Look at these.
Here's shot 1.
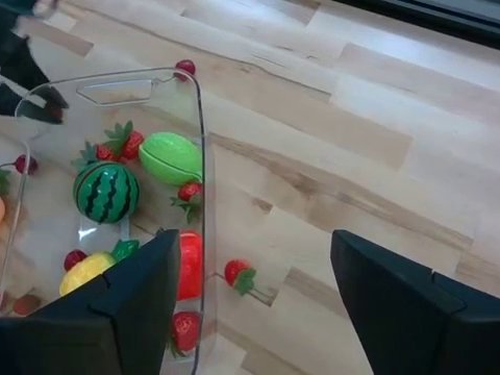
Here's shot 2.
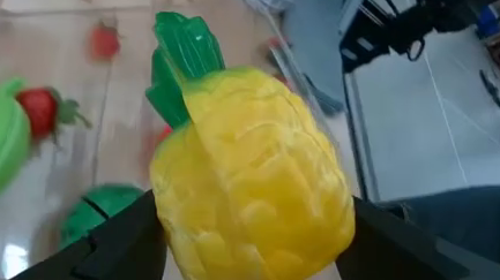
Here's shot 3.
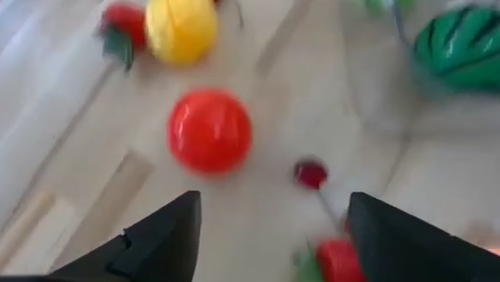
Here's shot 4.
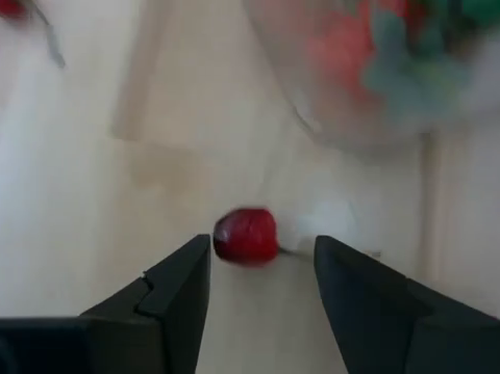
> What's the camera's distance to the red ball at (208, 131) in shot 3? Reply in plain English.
The red ball at (208, 131) in shot 3 sits about 0.201 m away.
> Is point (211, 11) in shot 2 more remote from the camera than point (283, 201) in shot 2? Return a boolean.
True
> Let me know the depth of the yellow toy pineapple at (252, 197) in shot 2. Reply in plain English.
Maybe 0.074 m.
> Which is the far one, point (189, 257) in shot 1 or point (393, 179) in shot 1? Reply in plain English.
I think point (393, 179) in shot 1.
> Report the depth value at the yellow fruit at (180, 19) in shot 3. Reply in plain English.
Depth: 0.214 m.
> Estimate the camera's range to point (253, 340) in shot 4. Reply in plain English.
0.115 m or so.
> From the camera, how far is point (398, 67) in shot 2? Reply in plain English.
Looks like 3.480 m.
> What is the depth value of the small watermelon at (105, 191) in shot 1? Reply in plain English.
The depth is 0.310 m.
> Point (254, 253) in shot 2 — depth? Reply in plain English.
Close to 0.074 m.
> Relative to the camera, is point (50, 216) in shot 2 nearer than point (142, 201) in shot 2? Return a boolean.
False
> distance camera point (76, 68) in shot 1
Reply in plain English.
Maybe 0.435 m.
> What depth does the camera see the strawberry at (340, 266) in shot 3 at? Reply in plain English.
I'd say 0.202 m.
